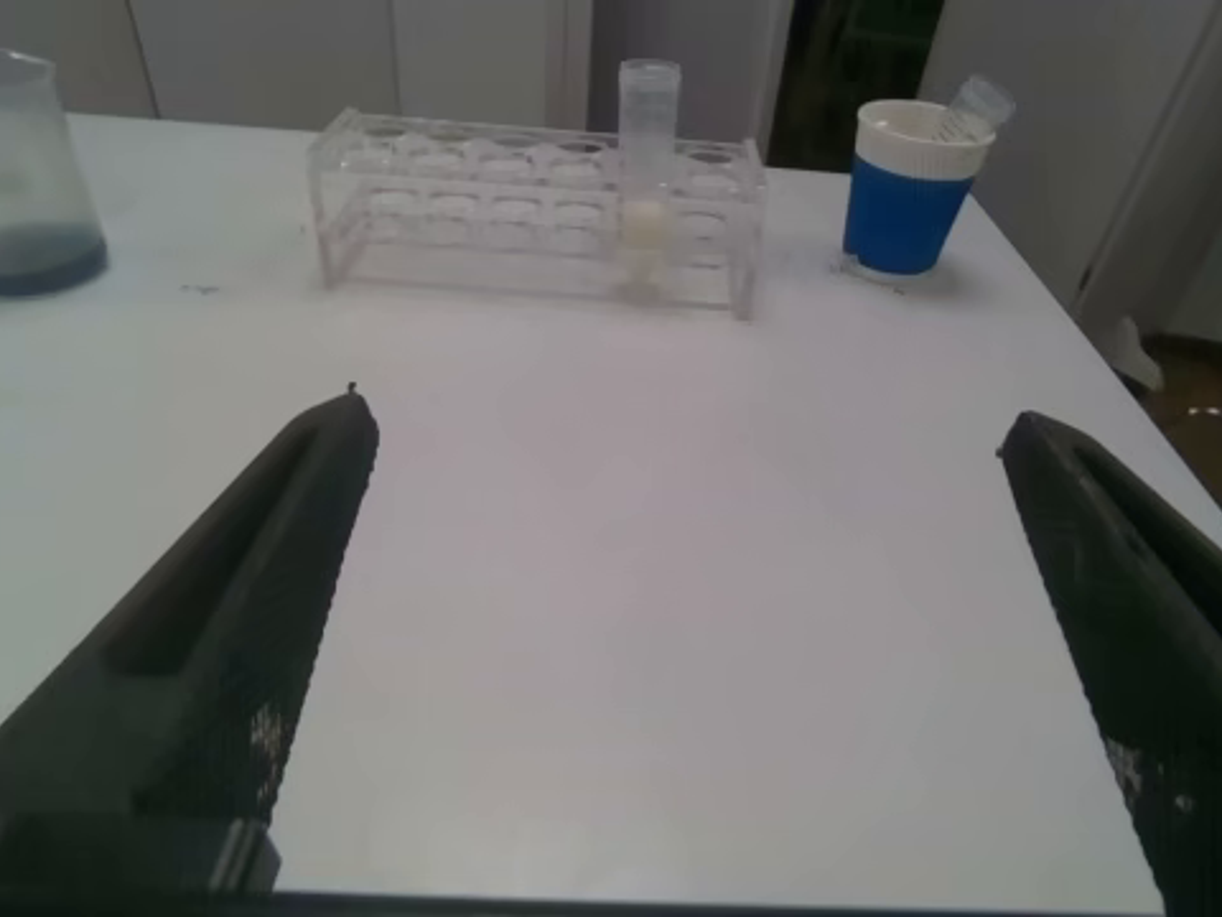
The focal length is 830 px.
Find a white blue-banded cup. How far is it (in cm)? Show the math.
Pixel: (912, 166)
Endpoints: (857, 272), (935, 106)
Size in pixels = √((935 - 857)² + (272 - 106)²) = 183 px
True size ≈ 10.5 cm
Distance from the camera = focal length · true size / size in pixels = 830 · 10.5 / 183 = 47.6 cm
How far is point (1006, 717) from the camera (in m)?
0.27
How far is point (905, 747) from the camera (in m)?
0.26
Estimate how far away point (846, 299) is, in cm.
48.5
